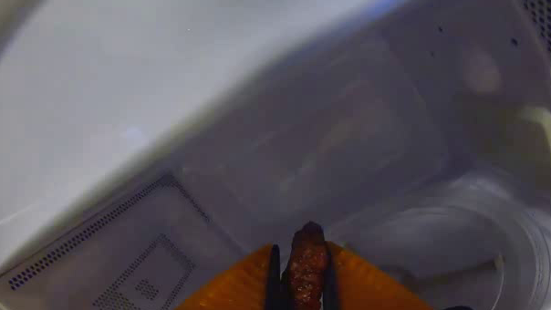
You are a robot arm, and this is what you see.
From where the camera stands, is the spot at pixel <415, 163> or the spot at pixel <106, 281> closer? The spot at pixel <106, 281>.
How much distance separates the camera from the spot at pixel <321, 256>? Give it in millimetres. 123 millimetres.
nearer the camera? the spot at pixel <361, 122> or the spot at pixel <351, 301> The spot at pixel <351, 301>.
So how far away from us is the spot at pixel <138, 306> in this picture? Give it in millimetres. 153 millimetres.
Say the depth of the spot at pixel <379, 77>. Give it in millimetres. 222 millimetres.
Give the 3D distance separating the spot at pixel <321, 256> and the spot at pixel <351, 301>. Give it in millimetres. 34 millimetres.
